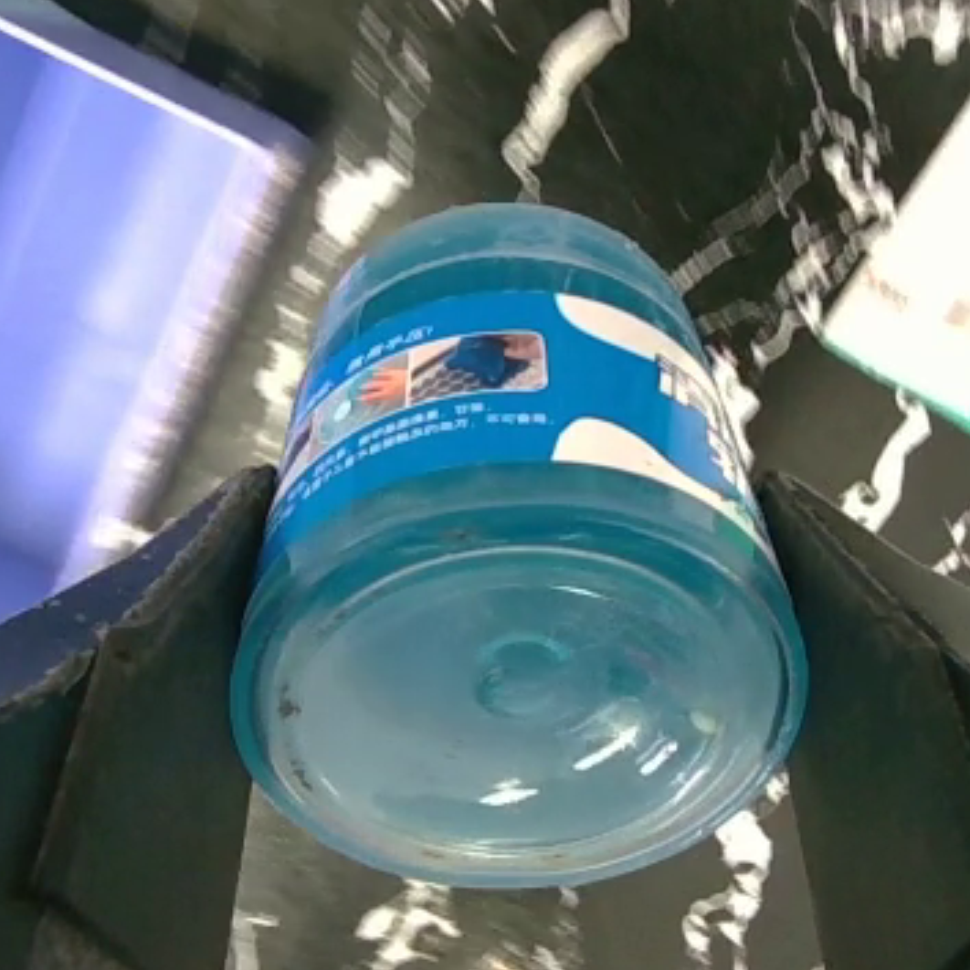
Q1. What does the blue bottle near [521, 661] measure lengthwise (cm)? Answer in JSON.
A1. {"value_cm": 9.0}

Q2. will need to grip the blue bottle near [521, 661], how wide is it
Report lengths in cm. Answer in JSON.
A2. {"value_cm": 5.7}

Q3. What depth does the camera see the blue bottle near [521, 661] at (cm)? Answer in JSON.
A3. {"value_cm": 11.2}

